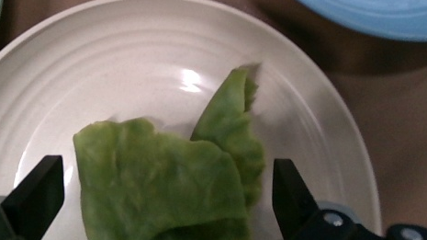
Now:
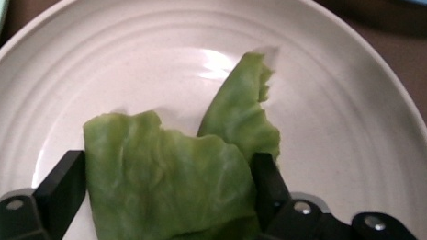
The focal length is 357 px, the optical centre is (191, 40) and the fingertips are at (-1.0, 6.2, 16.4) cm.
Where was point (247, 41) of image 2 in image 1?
[216, 59]
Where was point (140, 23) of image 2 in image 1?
[120, 39]
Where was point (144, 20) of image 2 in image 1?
[123, 37]
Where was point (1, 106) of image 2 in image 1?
out of view
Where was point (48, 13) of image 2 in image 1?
[35, 29]
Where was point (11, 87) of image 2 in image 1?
out of view
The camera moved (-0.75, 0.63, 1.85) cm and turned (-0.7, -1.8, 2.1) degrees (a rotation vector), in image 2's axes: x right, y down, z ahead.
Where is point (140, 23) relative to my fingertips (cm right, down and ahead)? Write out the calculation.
Same point in image 1: (120, 39)
Lens distortion: small
Corrected for the turn = (120, 39) rotated by (0.7, 1.8, -2.1) degrees = (132, 37)
Disparity in y = 37 - 23 = 14 px
Pixels from centre = 37 - 40 = -3 px
Depth = (focal length * move down - pixels from centre * move ahead) / disparity = (357 * 0.63 - (-3) * 1.85) / 14 = (224.91 - (-5.55)) / 14 = 230.46 / 14 = 16.5 cm
Right of the camera = (x - centre x) * depth / focal length = (140 - 191) * 16.5 / 357 = -2.4 cm
Down from the camera = (y - centre y) * depth / focal length = (23 - 40) * 16.5 / 357 = -0.8 cm
From the fingertips = (right, down, depth) - fingertips = (-2.4, -0.8, 16.5) - (-1.0, 6.2, 16.4) = (-1.4, -7.0, 0.1) cm
Between the fingers? no
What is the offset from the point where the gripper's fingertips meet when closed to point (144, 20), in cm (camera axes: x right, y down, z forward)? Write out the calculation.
Same point in image 1: (123, 37)
Lens distortion: small
Corrected for the turn = (123, 37) rotated by (0.7, 1.8, -2.1) degrees = (134, 35)
Disparity in y = 35 - 20 = 15 px
Pixels from centre = 35 - 40 = -5 px
Depth = (focal length * move down - pixels from centre * move ahead) / disparity = (357 * 0.63 - (-5) * 1.85) / 15 = (224.91 - (-9.25)) / 15 = 234.16 / 15 = 15.6 cm
Right of the camera = (x - centre x) * depth / focal length = (144 - 191) * 15.6 / 357 = -2.1 cm
Down from the camera = (y - centre y) * depth / focal length = (20 - 40) * 15.6 / 357 = -0.9 cm
From the fingertips = (right, down, depth) - fingertips = (-2.1, -0.9, 15.6) - (-1.0, 6.2, 16.4) = (-1.1, -7.1, -0.8) cm
Between the fingers? no
